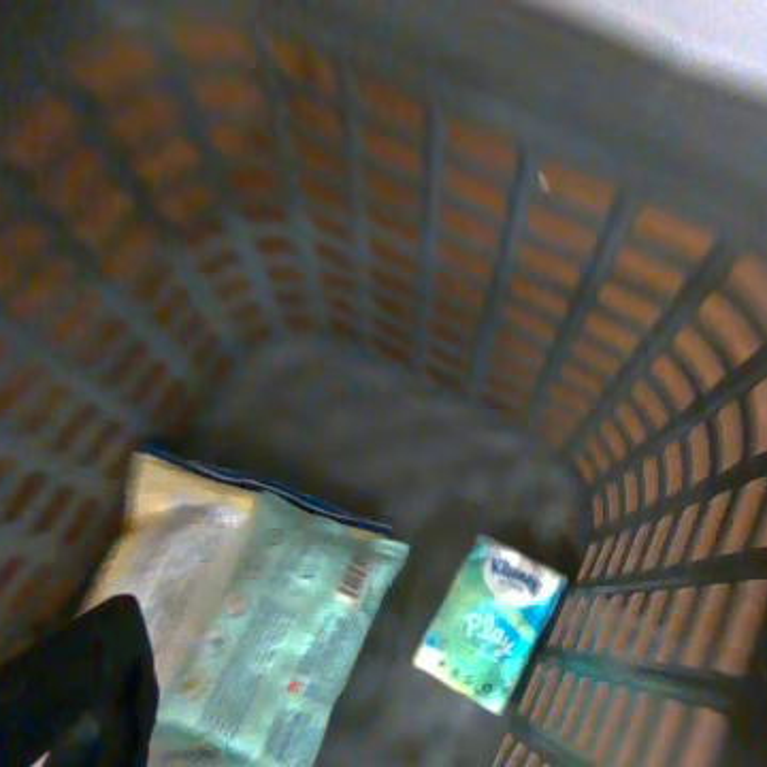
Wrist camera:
The gripper-frame vertical offset from the gripper line to the grey perforated plastic bin located at column 116, row 190 comes out to 25 mm up.
The horizontal offset in the image from the tool tip to the grey perforated plastic bin located at column 116, row 190 is 128 mm left.
The forward offset of the grey perforated plastic bin located at column 116, row 190 from the gripper's fingertips along the approach axis is 188 mm.
